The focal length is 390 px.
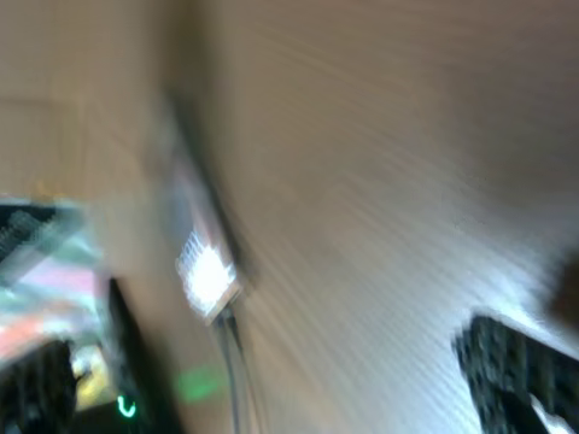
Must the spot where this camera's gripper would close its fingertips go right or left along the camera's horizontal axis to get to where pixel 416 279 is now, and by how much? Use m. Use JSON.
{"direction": "right", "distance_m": 0.050}

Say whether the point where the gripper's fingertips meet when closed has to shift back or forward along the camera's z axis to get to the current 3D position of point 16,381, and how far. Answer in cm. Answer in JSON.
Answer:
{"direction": "back", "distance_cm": 2.2}

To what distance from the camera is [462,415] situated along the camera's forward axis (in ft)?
0.288

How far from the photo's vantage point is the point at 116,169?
0.433 m

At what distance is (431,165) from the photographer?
121 mm

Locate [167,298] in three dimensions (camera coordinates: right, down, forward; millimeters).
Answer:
(-108, 72, 337)

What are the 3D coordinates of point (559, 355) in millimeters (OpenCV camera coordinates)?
(49, 25, 76)

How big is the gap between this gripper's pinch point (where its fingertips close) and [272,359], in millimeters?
119

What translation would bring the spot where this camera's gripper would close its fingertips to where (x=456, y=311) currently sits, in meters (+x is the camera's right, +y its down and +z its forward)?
(0.058, -0.006, 0.026)

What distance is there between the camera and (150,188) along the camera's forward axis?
0.341m

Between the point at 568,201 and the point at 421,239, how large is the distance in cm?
4.0

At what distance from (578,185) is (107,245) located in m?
0.535

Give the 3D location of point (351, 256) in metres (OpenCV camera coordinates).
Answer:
(0.023, 0.015, 0.152)

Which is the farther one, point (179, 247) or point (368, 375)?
point (179, 247)

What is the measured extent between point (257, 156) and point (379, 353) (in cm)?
10.7

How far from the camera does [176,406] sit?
13.80 inches

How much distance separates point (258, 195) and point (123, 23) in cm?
27.2

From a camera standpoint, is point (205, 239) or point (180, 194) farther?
point (180, 194)

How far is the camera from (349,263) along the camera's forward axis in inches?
6.03

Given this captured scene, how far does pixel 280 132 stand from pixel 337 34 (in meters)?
0.049

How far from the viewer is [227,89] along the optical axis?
0.213 metres

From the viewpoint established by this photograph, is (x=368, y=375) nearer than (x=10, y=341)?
Yes

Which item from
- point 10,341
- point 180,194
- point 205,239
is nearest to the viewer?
point 205,239

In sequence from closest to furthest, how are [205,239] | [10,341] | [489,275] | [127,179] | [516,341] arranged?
[516,341] → [489,275] → [205,239] → [127,179] → [10,341]

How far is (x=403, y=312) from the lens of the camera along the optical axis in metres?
0.136

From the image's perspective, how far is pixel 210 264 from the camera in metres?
0.234

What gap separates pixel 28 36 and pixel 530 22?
2.539 feet
